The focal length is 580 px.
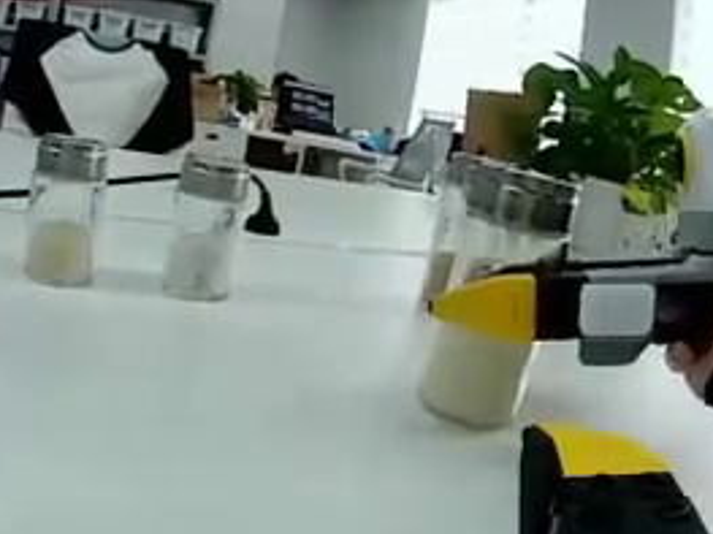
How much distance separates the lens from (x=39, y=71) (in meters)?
1.036

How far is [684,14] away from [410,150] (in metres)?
1.636

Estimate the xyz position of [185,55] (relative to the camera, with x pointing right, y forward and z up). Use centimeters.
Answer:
(-41.2, 128.9, 52.2)

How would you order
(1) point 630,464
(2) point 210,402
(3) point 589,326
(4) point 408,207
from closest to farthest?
(1) point 630,464 → (3) point 589,326 → (2) point 210,402 → (4) point 408,207

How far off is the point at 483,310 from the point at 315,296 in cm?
20.4

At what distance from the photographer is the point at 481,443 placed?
257mm

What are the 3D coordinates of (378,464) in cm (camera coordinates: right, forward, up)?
(1.1, 22.1, -8.0)

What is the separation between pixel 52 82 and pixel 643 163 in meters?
1.191

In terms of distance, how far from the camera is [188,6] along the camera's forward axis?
462.6cm

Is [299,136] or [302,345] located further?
[299,136]

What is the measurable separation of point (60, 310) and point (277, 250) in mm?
261

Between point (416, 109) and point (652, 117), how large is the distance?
3.678 metres

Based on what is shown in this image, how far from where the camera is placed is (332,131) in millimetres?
3417

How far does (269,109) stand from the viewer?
10.390 ft

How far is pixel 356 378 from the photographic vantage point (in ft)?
0.978

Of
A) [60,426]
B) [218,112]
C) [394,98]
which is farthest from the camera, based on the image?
[394,98]

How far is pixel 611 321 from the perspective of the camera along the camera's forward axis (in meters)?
0.210

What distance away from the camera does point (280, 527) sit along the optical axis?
0.171 meters

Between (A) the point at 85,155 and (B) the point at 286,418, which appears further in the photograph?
(A) the point at 85,155

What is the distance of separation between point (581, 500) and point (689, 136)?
200 mm

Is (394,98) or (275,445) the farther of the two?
(394,98)

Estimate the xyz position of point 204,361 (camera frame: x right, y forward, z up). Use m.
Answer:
(-0.073, 0.272, -0.048)

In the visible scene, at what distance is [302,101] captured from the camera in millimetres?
3351
